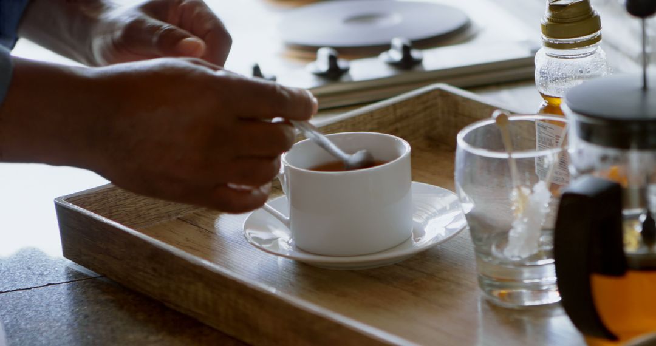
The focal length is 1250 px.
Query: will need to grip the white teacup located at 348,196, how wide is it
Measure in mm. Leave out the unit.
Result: 79
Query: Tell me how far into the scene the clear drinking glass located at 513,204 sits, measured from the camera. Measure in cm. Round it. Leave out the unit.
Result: 73
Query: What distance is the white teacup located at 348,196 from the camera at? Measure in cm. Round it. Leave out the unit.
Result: 79
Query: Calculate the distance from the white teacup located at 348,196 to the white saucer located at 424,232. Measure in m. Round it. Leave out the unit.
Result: 0.07
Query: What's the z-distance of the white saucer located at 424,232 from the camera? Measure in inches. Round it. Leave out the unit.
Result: 33
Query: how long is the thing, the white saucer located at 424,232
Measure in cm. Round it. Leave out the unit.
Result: 14
